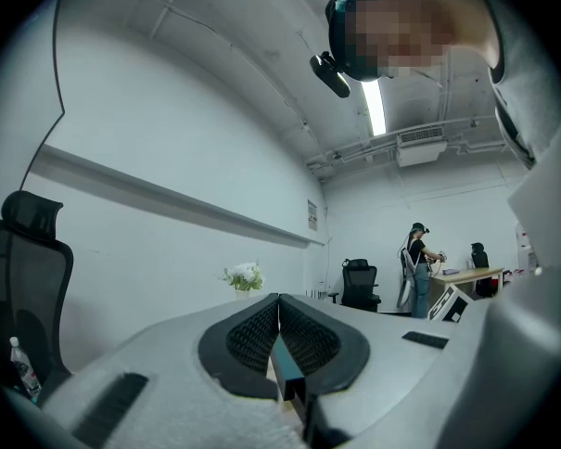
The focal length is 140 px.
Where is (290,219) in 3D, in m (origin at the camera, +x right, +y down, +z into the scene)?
(0.142, -0.071, 1.930)

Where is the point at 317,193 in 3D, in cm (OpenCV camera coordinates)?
(81.3, -68.1, 297.3)

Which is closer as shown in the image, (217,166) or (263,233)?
(217,166)

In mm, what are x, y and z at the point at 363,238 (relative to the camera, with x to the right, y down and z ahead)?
(1627, 283, 2533)

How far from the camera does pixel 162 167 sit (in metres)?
0.74

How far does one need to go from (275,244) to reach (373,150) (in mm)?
2522

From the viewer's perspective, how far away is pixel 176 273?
0.86 meters

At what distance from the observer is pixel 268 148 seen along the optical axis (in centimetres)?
176.6

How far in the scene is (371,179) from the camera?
8.607ft

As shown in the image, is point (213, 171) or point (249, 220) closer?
point (213, 171)

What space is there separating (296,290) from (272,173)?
1.75 m

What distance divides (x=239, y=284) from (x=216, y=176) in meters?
0.97

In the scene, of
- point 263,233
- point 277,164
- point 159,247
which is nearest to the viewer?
point 159,247

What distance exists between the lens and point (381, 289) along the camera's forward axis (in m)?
2.12

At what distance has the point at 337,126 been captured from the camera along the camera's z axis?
6.746 ft

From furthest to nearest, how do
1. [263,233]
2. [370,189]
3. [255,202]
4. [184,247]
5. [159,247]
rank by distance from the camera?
[370,189]
[263,233]
[255,202]
[184,247]
[159,247]

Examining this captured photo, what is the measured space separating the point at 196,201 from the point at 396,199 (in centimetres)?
320.9

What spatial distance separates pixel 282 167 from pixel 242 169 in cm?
80.5

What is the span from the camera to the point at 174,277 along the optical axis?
0.84 meters

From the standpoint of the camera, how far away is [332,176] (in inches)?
123.30

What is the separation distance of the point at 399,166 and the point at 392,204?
2.824ft

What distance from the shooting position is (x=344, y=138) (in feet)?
7.47

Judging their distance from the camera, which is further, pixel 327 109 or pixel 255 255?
pixel 327 109
